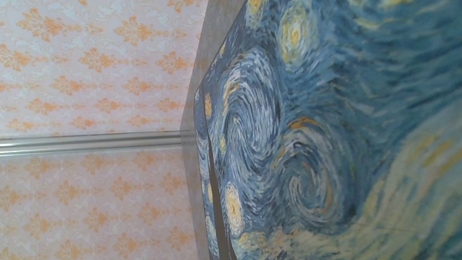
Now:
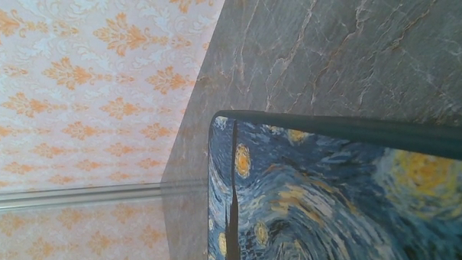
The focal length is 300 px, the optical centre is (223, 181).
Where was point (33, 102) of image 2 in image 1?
[47, 21]
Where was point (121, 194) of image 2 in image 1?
[141, 141]
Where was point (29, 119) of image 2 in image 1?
[46, 44]
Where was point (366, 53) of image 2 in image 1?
out of view
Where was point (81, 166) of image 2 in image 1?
[101, 106]
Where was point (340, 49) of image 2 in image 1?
out of view
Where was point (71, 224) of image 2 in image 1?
[94, 169]
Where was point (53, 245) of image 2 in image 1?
[77, 189]
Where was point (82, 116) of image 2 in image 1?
[97, 41]
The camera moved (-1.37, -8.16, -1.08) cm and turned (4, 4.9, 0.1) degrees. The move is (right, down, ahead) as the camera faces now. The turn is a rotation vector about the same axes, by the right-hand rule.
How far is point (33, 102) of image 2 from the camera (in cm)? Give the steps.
In image 1: (47, 21)
Lens distortion: small
Without the rotation = (47, 21) rotated by (-4, -4.9, -0.1) degrees = (17, 39)
Shift in y = 39 - 102 = -63 px
Pixels from centre = 39 - 181 = -142 px
Depth = (focal length * move down - pixels from centre * move ahead) / shift = (300 * (-8.16) - (-142) * (-1.08)) / (-63) = (-2448 - 153.36) / (-63) = -2601.36 / (-63) = 41.3 cm
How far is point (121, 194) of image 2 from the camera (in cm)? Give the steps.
In image 1: (141, 141)
Lens distortion: small
Without the rotation = (141, 141) rotated by (-4, -4.9, -0.1) degrees = (113, 162)
Shift in y = 162 - 194 = -32 px
Pixels from centre = 162 - 181 = -19 px
Depth = (focal length * move down - pixels from centre * move ahead) / shift = (300 * (-8.16) - (-19) * (-1.08)) / (-32) = (-2448 - 20.52) / (-32) = -2468.52 / (-32) = 77.1 cm
